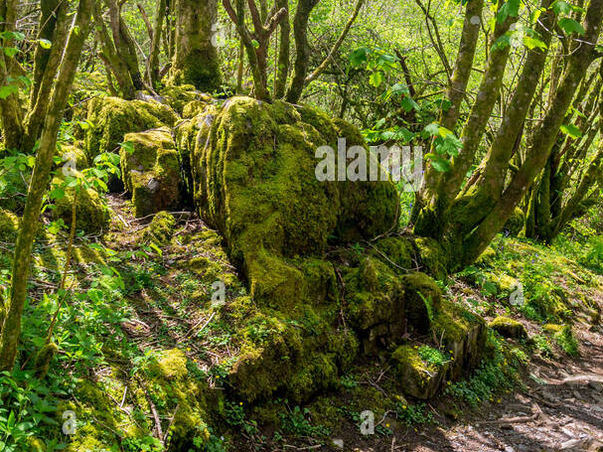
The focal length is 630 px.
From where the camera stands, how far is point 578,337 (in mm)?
7348

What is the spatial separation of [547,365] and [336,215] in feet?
9.28

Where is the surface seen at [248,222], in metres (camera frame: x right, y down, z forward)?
(-0.41, -0.04, 5.22)

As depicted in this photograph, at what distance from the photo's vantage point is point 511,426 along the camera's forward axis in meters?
5.14

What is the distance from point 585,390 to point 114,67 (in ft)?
22.3

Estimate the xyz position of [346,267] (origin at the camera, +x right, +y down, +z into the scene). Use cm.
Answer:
(42, 37, 567)

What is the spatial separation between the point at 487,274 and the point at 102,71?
10.5m

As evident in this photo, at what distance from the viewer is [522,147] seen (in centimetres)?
1126

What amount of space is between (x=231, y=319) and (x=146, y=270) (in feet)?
2.96

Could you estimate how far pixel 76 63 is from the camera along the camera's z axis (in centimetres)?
339

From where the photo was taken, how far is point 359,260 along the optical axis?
578 centimetres

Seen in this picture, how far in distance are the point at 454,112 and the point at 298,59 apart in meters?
1.83

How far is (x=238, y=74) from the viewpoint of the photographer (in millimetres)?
9685

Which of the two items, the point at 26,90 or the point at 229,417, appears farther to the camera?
the point at 26,90

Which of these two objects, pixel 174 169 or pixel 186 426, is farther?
pixel 174 169

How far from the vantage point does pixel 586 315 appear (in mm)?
7901

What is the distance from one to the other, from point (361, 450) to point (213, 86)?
6170mm

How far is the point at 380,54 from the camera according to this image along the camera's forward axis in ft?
16.1

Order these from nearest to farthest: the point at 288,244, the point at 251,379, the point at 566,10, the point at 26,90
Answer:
the point at 566,10 < the point at 251,379 < the point at 288,244 < the point at 26,90

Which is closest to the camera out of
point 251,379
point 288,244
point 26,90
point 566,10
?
point 566,10

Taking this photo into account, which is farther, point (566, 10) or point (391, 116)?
point (391, 116)

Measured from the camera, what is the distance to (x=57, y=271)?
472 centimetres

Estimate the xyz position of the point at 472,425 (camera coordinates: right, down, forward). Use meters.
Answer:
(1.41, 1.63, 5.06)
